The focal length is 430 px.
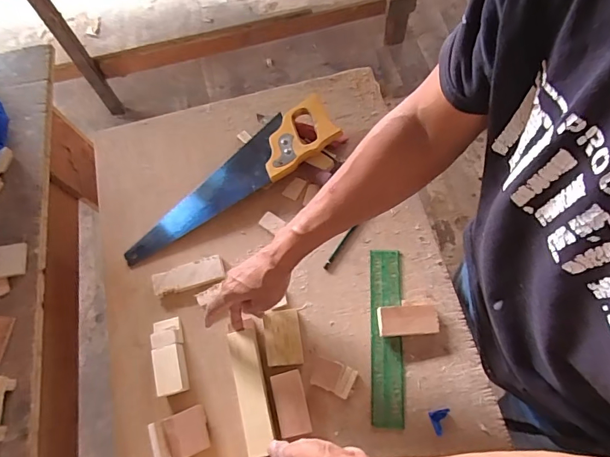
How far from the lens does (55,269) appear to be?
2.778 feet

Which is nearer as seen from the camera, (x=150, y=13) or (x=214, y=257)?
(x=214, y=257)

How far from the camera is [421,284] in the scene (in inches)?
25.56

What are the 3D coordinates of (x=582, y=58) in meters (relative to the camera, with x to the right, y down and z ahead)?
(0.157, -0.097, 0.239)

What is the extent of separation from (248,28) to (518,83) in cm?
144.6

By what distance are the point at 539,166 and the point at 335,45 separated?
1.611 meters

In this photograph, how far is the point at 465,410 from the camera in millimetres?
581

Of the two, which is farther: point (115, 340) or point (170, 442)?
point (115, 340)

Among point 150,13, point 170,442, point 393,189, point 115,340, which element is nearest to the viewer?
point 393,189

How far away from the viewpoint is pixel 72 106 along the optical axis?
172.2 centimetres

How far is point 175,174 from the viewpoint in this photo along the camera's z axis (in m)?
0.761

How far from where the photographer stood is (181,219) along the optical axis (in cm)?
70.6

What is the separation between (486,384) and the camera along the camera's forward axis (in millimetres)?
591

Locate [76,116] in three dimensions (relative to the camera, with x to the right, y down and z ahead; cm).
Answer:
(-91.7, -45.2, 173.2)

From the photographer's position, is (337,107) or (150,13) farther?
(150,13)

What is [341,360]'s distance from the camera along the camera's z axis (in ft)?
2.026

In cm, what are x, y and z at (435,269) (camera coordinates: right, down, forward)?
(20.0, 6.3, 65.1)

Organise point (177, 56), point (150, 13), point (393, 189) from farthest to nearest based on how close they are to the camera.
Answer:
1. point (150, 13)
2. point (177, 56)
3. point (393, 189)

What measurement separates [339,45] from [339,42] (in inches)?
0.55

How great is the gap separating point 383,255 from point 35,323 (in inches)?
21.25

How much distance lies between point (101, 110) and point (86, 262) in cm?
68.6

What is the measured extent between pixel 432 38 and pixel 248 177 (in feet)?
4.511

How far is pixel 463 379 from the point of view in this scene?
0.596 meters
